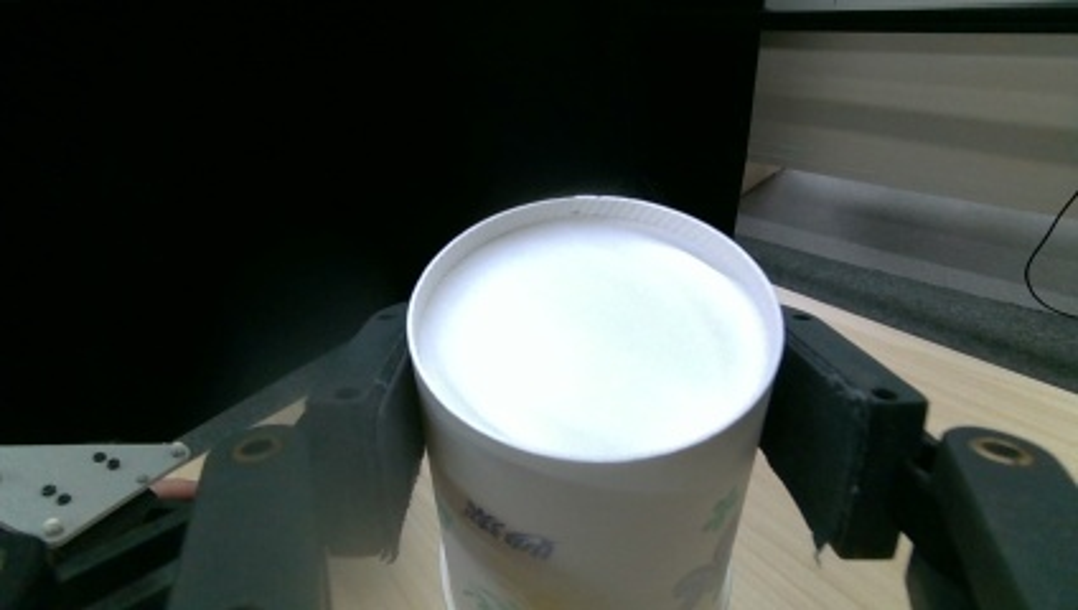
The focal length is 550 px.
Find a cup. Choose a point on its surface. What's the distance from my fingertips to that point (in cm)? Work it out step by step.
Where the fingertips would meet: pixel (581, 336), depth ≈ 11.2 cm
Cup: pixel (596, 311), depth ≈ 8.4 cm
Ahead = object depth - fingertip depth = 8.4 - 11.2 = -2.8 cm
Right of the fingertips ≈ 0.0 cm
Down from the fingertips ≈ -0.5 cm
Straight-line distance = sqrt(ahead^2 + right^2 + down^2) = sqrt((-2.8)^2 + 0.0^2 + (-0.5)^2) = 2.8 cm
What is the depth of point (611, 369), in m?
0.077
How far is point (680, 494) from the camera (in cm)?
7.0
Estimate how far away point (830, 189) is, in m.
2.044
